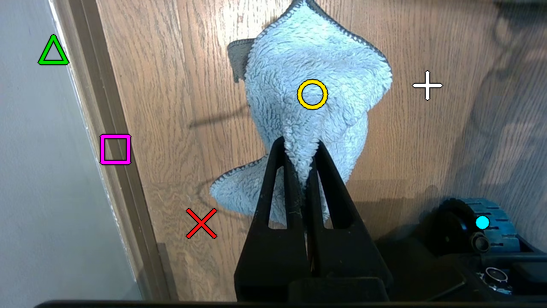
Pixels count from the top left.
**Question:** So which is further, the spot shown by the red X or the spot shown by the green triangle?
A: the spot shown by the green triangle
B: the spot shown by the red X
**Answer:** B

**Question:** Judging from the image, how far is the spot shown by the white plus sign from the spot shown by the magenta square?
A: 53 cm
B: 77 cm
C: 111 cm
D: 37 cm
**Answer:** A

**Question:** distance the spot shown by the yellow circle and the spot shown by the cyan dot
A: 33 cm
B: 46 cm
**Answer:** B

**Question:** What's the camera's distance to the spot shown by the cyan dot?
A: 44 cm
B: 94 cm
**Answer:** A

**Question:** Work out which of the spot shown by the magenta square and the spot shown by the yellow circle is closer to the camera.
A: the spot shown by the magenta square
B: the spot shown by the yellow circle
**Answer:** B

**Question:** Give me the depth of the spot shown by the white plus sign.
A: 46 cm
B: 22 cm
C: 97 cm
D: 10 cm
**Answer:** A

